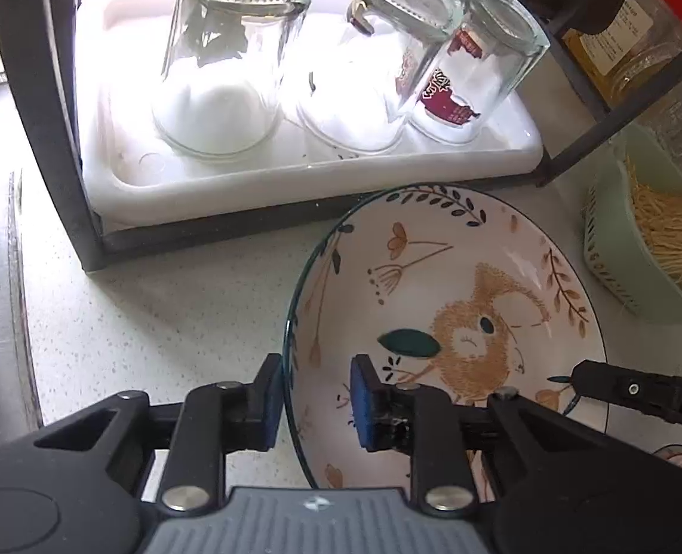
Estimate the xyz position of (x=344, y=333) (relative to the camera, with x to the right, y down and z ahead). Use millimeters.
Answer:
(2, 24, 187)

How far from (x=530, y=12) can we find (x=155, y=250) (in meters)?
0.26

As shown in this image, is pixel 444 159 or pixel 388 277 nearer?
pixel 388 277

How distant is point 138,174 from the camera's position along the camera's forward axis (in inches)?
6.94

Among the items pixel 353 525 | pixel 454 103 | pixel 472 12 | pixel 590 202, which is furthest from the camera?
pixel 590 202

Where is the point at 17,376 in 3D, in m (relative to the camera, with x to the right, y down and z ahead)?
(-0.128, 0.041, 0.141)

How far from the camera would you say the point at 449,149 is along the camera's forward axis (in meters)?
0.24

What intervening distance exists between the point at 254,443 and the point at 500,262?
0.572 feet

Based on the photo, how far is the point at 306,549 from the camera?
0.167ft

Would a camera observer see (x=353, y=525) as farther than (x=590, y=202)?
No

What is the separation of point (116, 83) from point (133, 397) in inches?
6.59

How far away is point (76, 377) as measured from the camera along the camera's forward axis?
0.15 m

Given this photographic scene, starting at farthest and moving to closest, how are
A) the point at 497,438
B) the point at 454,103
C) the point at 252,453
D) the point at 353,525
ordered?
the point at 454,103, the point at 252,453, the point at 497,438, the point at 353,525

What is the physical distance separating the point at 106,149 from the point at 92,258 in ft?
0.16

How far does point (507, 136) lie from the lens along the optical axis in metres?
0.27

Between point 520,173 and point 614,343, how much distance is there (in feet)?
0.46

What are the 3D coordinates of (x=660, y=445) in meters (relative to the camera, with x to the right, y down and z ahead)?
(0.251, 0.133, 0.265)

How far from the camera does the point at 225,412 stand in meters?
0.10

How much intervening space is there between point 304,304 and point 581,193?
0.26 metres

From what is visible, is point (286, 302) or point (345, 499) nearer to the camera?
point (345, 499)

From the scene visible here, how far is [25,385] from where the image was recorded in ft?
0.47

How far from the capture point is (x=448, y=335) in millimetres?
214

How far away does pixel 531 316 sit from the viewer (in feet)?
0.76
